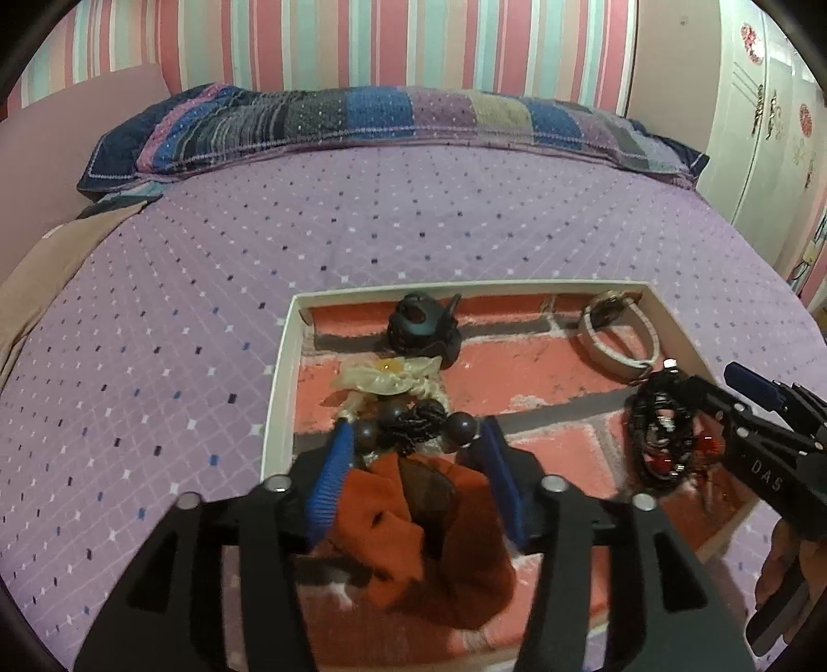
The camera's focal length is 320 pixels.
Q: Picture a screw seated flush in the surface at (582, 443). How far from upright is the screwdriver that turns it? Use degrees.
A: 0
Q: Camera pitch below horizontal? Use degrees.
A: 47
